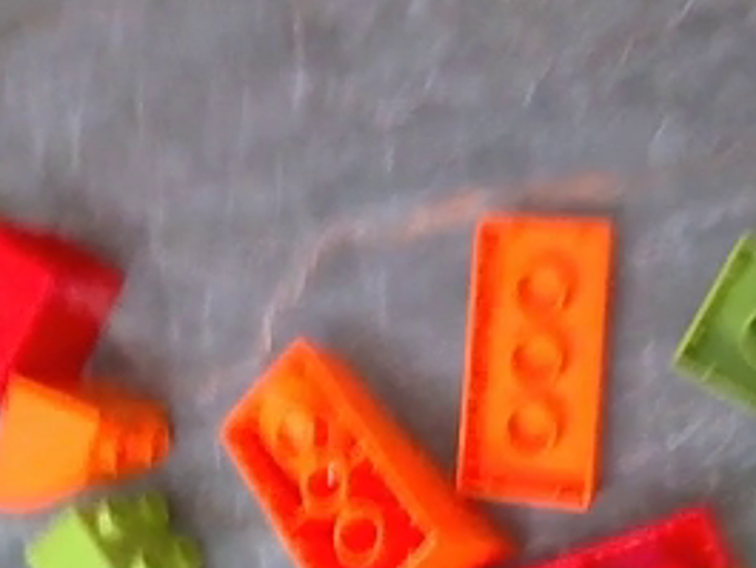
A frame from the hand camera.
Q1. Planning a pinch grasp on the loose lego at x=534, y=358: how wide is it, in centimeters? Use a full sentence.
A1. Edge to edge, the loose lego at x=534, y=358 spans 3.4 centimeters.

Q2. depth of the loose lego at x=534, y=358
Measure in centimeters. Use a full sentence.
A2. From the lens, the loose lego at x=534, y=358 is about 26.1 centimeters away.

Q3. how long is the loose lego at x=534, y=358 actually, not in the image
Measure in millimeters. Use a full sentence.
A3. A ruler laid along the loose lego at x=534, y=358 would read about 66 millimeters.

